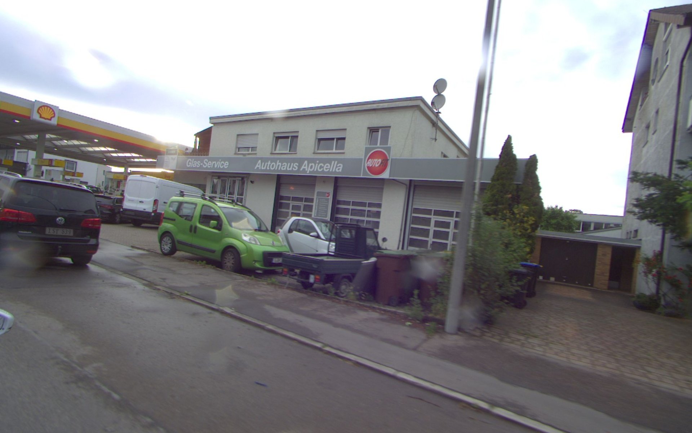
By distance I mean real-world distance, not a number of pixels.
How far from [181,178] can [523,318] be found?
2686 cm

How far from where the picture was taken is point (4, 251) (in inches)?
237

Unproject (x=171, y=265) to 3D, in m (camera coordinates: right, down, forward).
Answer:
(-4.33, 0.93, 8.73)

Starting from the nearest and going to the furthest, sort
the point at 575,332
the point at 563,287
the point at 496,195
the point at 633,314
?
the point at 575,332
the point at 633,314
the point at 496,195
the point at 563,287

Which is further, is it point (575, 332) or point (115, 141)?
point (115, 141)

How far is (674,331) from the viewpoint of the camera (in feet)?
28.1

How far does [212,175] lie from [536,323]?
21.9 m

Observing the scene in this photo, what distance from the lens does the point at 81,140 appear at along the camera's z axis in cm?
2845

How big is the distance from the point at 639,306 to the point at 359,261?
11.3 meters

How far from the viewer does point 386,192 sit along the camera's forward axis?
1727 centimetres

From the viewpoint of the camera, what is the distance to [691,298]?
11.3 m

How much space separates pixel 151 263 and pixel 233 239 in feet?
6.69

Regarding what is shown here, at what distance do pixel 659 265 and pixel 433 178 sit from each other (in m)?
8.48

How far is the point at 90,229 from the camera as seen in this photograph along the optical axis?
710 centimetres

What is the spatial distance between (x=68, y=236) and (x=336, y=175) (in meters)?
12.5

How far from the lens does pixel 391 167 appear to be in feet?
53.8

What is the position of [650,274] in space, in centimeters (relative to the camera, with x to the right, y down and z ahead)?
(1064, 164, 1249)

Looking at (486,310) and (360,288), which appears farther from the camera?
(360,288)

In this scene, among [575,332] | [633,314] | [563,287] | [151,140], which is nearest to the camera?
[575,332]

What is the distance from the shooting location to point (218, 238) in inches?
356

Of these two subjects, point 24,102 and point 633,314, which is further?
point 24,102

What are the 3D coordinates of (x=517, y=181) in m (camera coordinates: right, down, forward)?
(6.51, -1.66, 13.64)

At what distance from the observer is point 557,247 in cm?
1826
